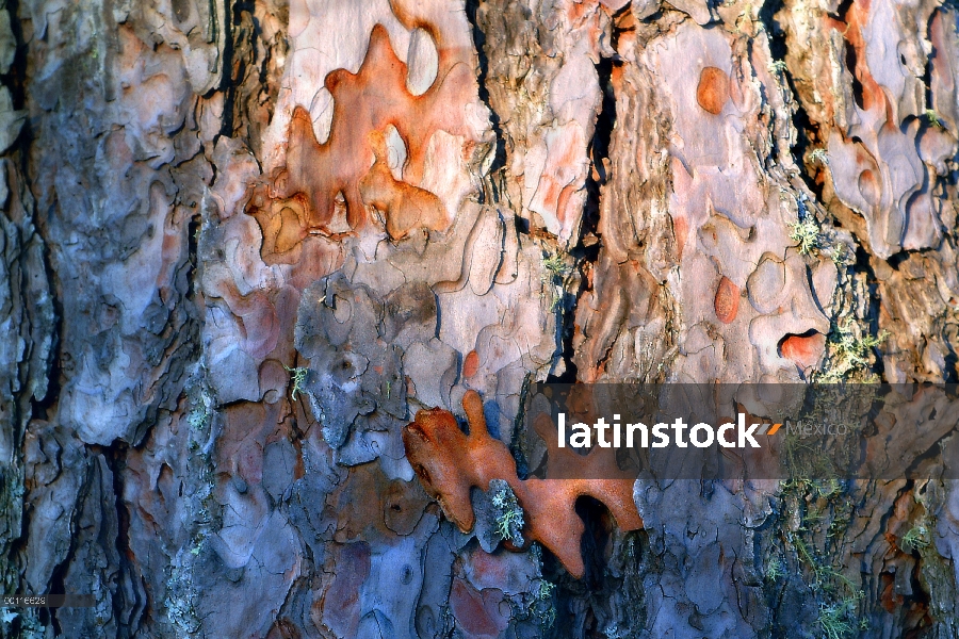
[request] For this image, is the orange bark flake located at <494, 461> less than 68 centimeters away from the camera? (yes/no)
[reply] yes
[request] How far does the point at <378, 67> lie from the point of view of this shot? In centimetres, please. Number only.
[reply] 36.5
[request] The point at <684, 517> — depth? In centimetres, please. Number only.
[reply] 36.5
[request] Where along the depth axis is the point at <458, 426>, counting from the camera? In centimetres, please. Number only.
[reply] 35.9
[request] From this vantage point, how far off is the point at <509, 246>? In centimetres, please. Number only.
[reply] 36.1
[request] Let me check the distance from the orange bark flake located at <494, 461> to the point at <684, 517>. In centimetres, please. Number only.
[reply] 6.9
